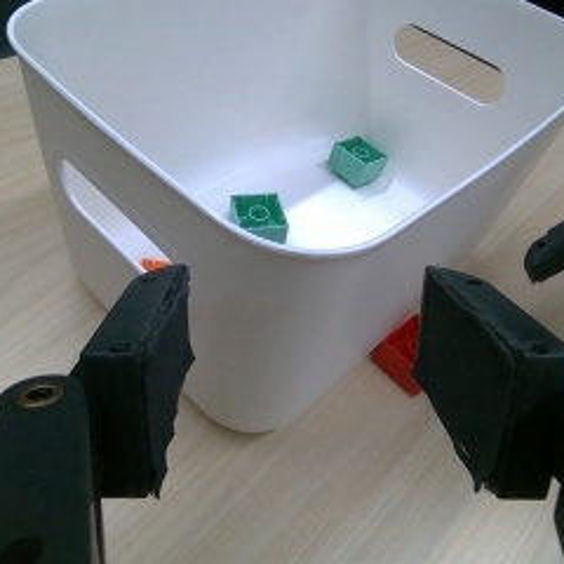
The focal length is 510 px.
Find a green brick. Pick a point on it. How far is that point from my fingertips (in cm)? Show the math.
Where the fingertips would meet: at (306, 315), depth ≈ 11.4 cm
Green brick: at (358, 160), depth ≈ 36.9 cm
Ahead = object depth - fingertip depth = 36.9 - 11.4 = 25.5 cm
Right of the fingertips ≈ 5.9 cm
Down from the fingertips ≈ -9.5 cm
Distance = √(ahead² + right² + down²) = √(25.5² + 5.9² + (-9.5)²) = 27.8 cm
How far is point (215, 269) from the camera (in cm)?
15.9
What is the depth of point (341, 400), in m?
0.278
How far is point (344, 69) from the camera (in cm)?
37.2
